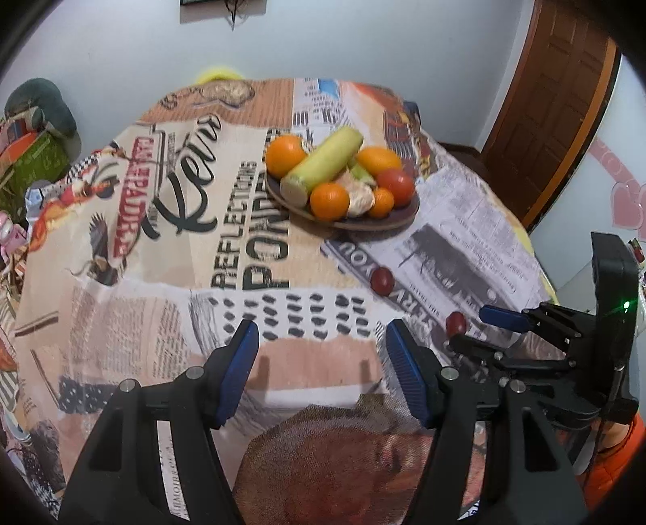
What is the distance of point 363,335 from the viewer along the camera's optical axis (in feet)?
0.618

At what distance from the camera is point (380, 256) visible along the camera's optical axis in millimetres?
246

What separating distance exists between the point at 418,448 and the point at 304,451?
7.5 cm

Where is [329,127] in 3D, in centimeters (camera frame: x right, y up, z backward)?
(1.0, 24.6, -41.4)

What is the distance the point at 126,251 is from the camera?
0.695 ft

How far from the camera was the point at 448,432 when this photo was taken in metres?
0.049

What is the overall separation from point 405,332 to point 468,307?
0.173m

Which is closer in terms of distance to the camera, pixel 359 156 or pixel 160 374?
pixel 160 374

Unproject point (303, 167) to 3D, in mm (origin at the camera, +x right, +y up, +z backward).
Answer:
(-20, 92, -234)

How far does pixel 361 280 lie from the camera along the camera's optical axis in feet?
0.746

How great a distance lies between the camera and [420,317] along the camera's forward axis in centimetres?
20.5

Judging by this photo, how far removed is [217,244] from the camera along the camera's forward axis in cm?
22.9

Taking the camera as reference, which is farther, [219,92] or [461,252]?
[219,92]

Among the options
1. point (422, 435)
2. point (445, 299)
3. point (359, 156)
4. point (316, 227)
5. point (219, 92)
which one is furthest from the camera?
point (219, 92)

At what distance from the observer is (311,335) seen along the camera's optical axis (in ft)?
0.608

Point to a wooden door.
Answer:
[553, 101]

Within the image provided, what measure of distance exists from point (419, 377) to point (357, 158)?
29.2cm

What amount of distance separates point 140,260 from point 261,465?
0.203m
